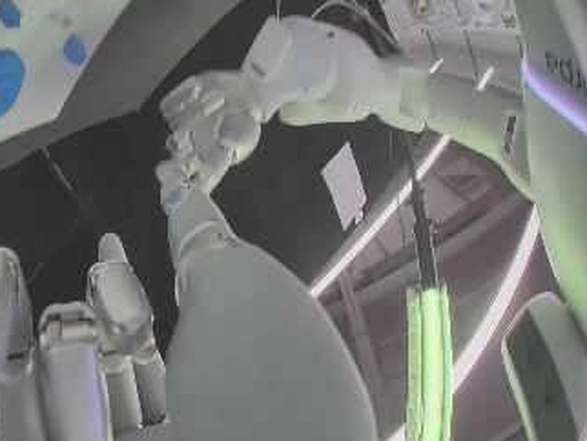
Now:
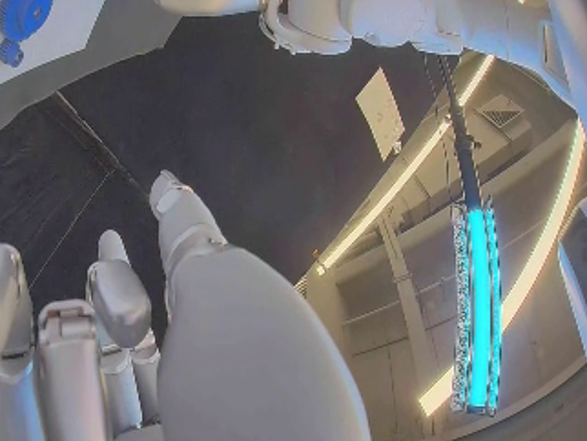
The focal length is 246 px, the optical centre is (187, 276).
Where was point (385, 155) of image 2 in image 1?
[347, 224]
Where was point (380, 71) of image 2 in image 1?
[346, 146]
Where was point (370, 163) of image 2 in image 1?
[333, 229]
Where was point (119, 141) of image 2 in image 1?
[88, 192]
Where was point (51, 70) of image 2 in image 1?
[20, 141]
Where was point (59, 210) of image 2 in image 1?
[22, 257]
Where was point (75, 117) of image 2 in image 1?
[47, 161]
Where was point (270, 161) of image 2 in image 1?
[235, 226]
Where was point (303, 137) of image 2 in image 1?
[268, 205]
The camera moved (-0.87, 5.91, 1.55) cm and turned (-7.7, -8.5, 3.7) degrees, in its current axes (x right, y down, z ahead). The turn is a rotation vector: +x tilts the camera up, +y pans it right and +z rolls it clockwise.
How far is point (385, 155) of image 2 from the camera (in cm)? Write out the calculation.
Same point in image 1: (347, 224)
Lens distortion: too large to triangulate
Depth by eye ≈ 92.9 cm
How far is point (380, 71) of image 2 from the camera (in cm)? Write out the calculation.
Same point in image 1: (346, 146)
Lens distortion: too large to triangulate
Depth by eye ≈ 78.4 cm
